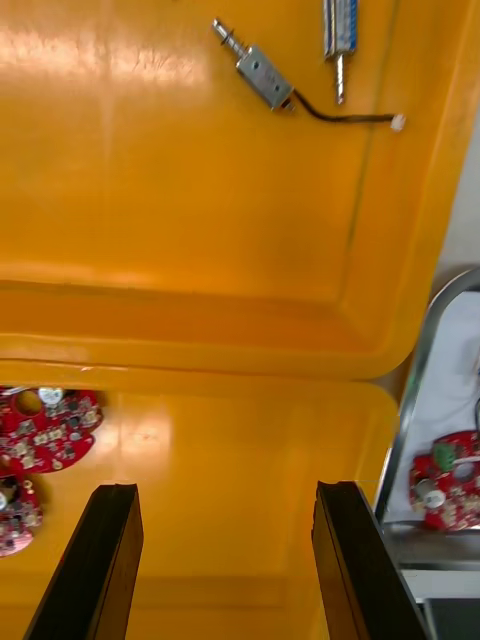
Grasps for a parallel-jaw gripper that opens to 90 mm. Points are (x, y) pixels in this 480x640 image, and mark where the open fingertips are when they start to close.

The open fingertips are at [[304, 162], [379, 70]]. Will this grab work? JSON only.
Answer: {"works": false, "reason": "misses"}

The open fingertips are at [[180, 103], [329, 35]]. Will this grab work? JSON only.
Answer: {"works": false, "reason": "blocked"}

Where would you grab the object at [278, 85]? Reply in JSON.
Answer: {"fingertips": [[228, 97], [276, 44]]}

